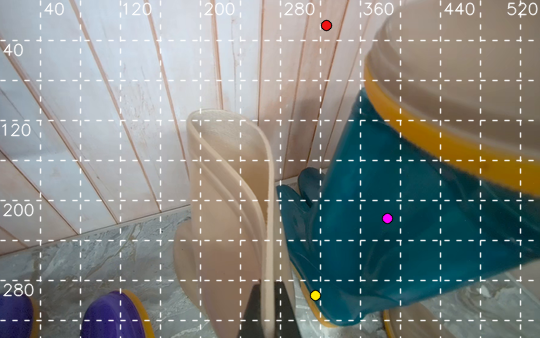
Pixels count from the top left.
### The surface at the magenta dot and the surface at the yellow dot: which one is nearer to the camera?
The surface at the magenta dot.

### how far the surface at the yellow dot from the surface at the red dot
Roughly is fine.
0.37 m.

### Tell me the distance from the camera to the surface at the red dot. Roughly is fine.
0.32 m.

